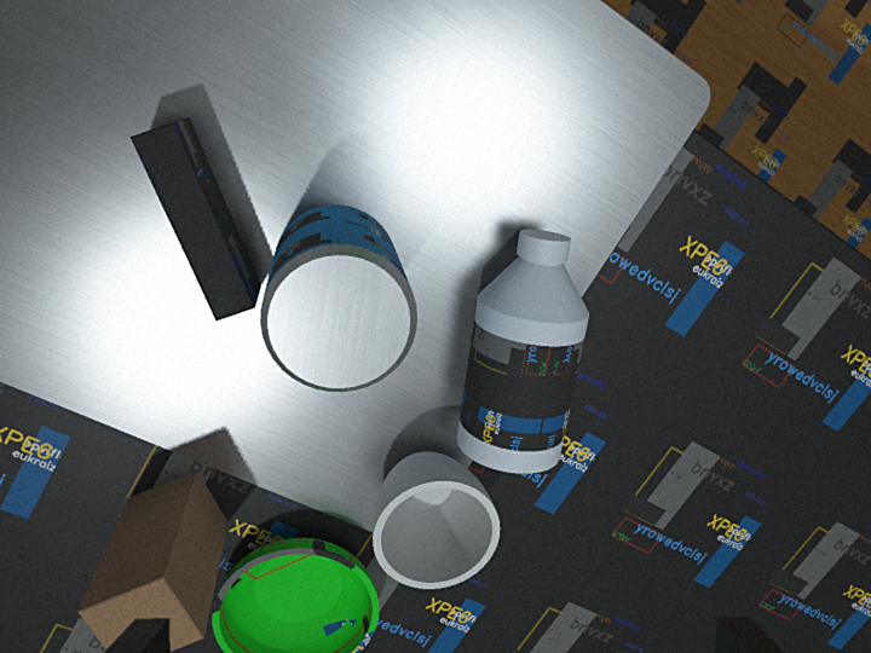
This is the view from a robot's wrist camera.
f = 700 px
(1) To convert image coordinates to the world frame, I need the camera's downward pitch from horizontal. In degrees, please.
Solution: 68
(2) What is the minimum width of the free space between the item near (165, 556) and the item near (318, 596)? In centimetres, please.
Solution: 1.8
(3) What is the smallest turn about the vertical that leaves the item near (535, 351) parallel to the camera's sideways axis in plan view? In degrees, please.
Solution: 83
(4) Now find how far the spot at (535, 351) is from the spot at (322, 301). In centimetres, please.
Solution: 13.3
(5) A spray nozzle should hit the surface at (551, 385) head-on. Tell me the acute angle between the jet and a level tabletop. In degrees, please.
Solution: 76
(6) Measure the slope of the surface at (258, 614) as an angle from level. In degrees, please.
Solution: 29
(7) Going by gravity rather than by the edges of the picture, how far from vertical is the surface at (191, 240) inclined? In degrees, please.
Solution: 90
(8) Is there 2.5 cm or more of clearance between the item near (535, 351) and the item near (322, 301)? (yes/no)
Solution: Yes
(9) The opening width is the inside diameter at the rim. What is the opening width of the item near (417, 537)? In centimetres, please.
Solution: 7.0
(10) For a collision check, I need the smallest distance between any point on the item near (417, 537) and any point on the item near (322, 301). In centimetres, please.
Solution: 9.3
